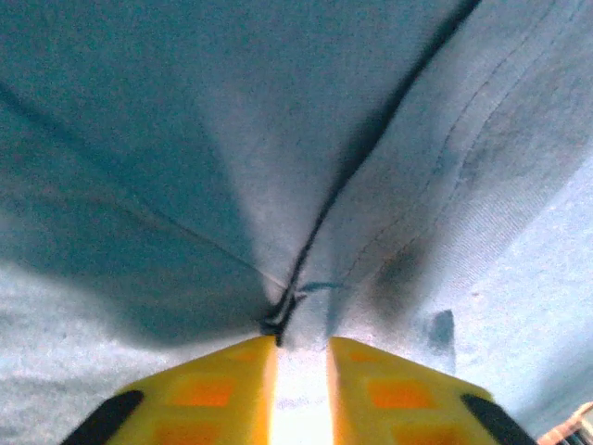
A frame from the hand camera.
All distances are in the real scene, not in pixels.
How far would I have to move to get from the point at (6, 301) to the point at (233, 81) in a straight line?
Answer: Straight line: 60 mm.
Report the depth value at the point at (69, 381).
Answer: Estimated at 86 mm.
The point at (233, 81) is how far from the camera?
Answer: About 62 mm from the camera.
